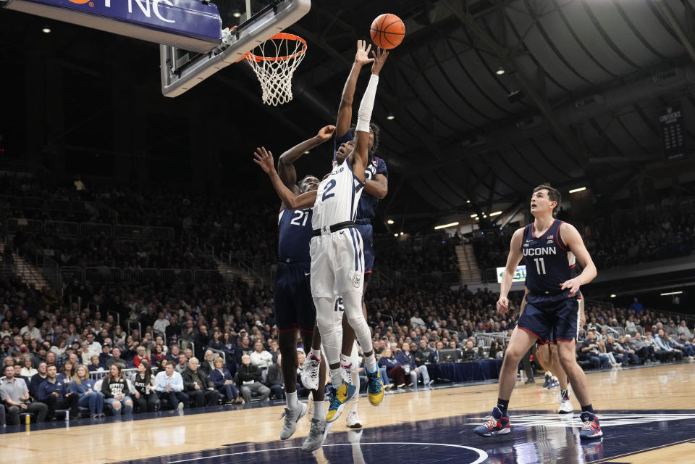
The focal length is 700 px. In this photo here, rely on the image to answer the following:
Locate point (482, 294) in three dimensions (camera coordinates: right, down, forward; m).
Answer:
(6.13, 2.85, 31.78)

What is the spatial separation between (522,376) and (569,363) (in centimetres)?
1397

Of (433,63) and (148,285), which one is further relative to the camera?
(433,63)

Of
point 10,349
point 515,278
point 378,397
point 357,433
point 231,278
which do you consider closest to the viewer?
point 378,397

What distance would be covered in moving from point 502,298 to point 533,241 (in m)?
0.58

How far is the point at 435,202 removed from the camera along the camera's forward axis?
134 feet

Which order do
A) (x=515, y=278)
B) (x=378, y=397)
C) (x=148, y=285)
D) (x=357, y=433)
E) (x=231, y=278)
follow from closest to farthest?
(x=378, y=397), (x=357, y=433), (x=148, y=285), (x=231, y=278), (x=515, y=278)

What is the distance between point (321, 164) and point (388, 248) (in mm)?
5870

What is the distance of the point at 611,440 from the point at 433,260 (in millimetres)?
31278

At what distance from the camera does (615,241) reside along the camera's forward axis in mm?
34469

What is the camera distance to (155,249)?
2678cm

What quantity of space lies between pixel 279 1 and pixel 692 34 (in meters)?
21.4

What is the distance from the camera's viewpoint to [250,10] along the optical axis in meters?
8.20

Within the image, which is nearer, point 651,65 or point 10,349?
point 10,349

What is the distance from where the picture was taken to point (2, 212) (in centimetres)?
2461

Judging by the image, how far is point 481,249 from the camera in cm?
3719

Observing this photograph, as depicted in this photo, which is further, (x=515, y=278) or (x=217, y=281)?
(x=515, y=278)

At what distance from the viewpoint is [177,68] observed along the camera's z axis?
9.08m

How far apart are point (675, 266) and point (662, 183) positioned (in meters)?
6.47

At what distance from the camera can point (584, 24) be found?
26281mm

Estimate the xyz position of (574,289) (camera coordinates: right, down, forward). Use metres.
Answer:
(1.85, 0.47, 5.71)

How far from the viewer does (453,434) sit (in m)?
6.37

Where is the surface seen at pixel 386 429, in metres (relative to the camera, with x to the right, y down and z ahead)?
(0.41, 2.04, 7.23)
